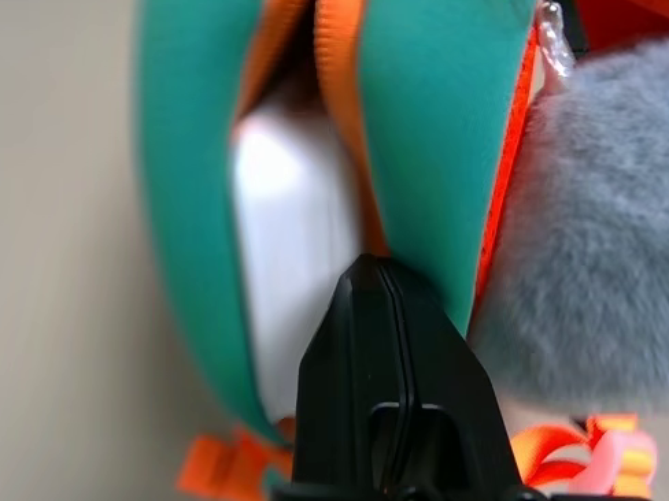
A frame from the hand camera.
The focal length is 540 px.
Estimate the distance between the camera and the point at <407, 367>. 3.4 inches.
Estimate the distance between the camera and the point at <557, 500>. 2.5 inches.
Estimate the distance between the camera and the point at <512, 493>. 2.5 inches.
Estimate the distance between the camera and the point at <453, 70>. 3.4 inches.
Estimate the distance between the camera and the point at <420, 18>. 3.4 inches.
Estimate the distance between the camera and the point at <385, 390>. 3.2 inches.
